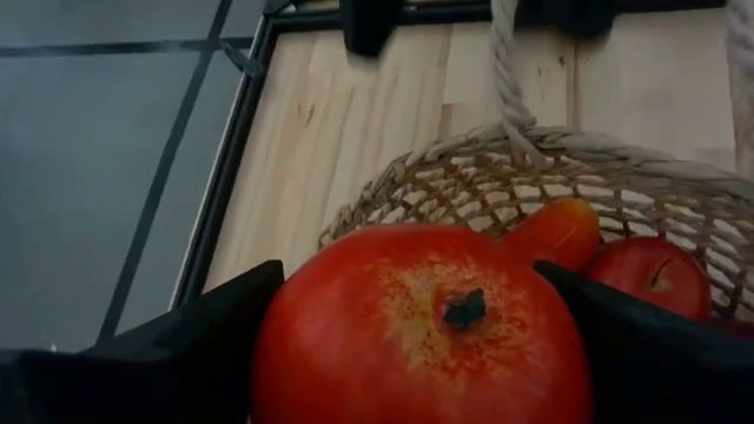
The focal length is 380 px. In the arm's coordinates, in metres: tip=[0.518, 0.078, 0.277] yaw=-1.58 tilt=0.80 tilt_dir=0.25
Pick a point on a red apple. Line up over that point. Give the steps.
Red apple: pixel (421, 330)
Going straight down, the gripper lands at: (415, 282)
Error right in the image ≈ 0.007 m
Error up in the image ≈ -0.018 m
Image right, in the arm's axes = (cos(yaw), sin(yaw)) = (cos(-1.58), sin(-1.58)) = (-0.009, -1.000)
Image up, in the arm's axes = (-sin(yaw), cos(yaw)) = (1.000, -0.009)
Move = error right * image right + error up * image up = 0.007 * (-0.009, -1.000) + (-0.018) * (1.000, -0.009) = (-0.018, -0.007) m
New position = tip + move = (0.518, 0.078) + (-0.018, -0.007) = (0.500, 0.071) m
Distance to move = sqrt((-0.018)^2 + (-0.007)^2) = 0.019 m
Lined up before moving (within 0.02 m)? 0.019 < 0.02, so yes
